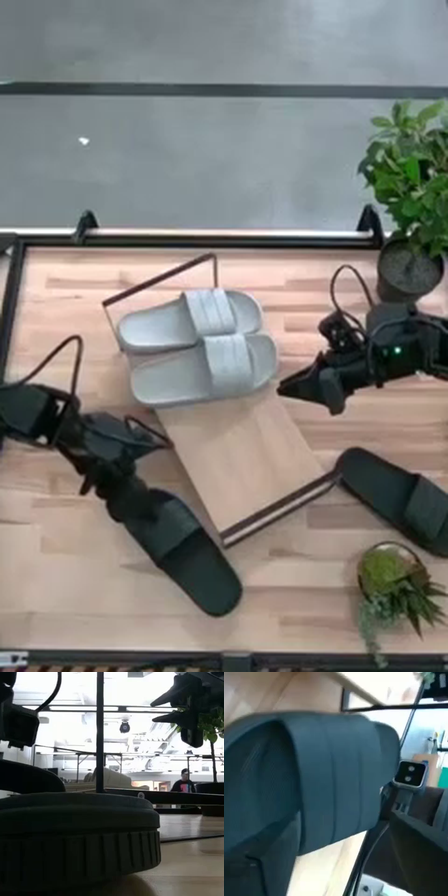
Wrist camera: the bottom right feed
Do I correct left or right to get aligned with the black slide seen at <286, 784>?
left
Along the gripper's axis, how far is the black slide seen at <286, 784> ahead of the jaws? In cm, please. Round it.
about 3cm
